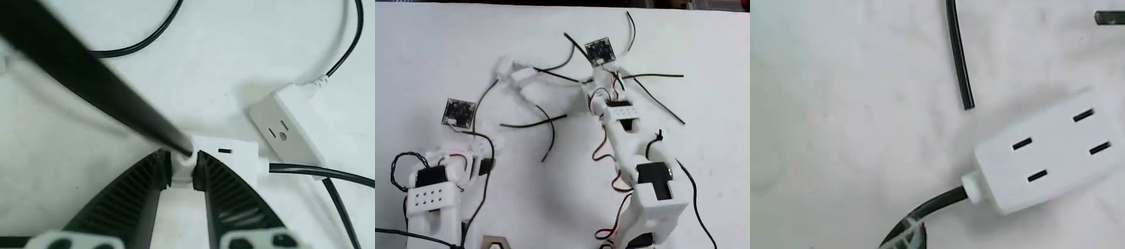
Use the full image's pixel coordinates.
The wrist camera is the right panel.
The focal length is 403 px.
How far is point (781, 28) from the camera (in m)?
0.171
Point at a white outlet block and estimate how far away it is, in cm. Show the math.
Location: (1050, 155)
Edges: (964, 191), (1118, 122)
Size in pixels = sqrt((1118 - 964)^2 + (191 - 122)^2) = 169 px
Physical size ≈ 5.6 cm
Distance = focal length * physical size / size in pixels = 403 * 5.6 / 169 = 13.4 cm
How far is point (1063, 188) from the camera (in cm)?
13.1
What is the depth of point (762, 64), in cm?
17.1
